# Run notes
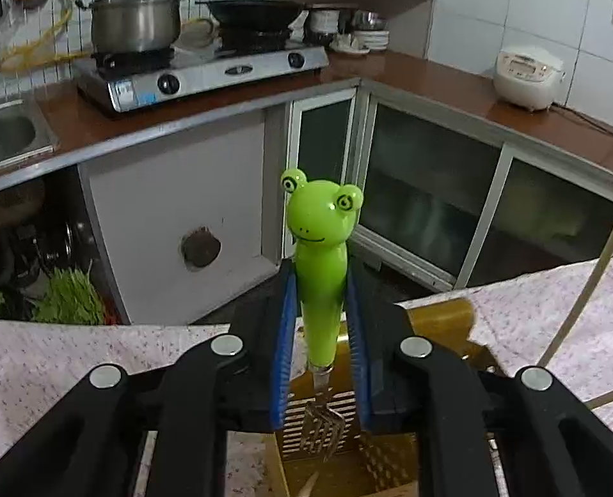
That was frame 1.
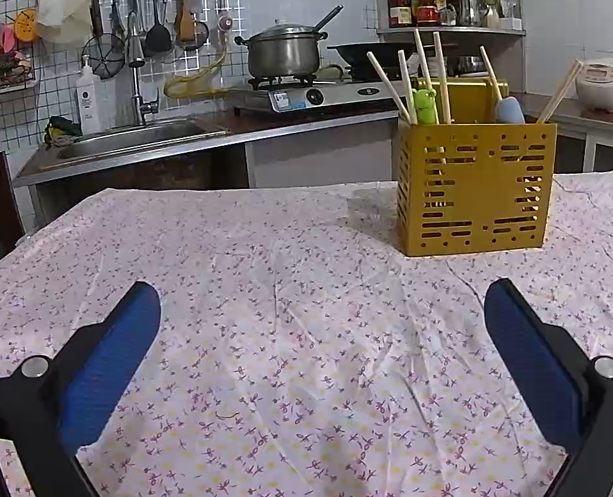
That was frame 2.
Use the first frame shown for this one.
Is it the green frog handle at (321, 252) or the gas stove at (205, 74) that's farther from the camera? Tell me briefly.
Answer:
The gas stove sits farther back.
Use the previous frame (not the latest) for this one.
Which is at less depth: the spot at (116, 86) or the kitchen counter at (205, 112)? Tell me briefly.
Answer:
It's the spot at (116, 86).
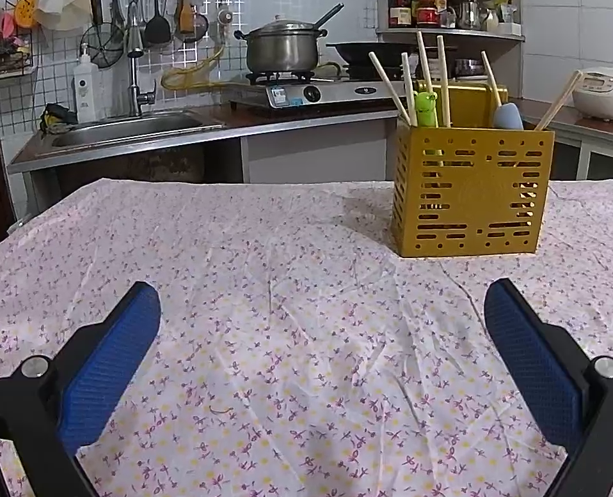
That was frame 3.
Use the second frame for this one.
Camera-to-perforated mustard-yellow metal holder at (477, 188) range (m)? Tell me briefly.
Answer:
Estimated at 0.341m.
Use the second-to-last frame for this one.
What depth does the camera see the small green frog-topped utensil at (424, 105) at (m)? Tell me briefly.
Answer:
Somewhere near 0.301m.
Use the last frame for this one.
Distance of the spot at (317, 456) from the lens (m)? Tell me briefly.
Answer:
Approximately 0.190m.
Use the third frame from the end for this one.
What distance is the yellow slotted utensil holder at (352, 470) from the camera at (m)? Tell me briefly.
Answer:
Roughly 0.291m.
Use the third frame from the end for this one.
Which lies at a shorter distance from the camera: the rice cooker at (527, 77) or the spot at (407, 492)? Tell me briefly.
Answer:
the spot at (407, 492)
